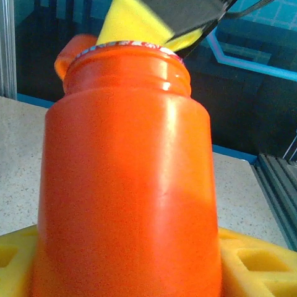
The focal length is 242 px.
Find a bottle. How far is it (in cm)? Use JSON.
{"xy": [124, 186], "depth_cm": 5.0}
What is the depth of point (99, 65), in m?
0.063
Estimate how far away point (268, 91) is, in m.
0.568
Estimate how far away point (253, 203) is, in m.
0.457
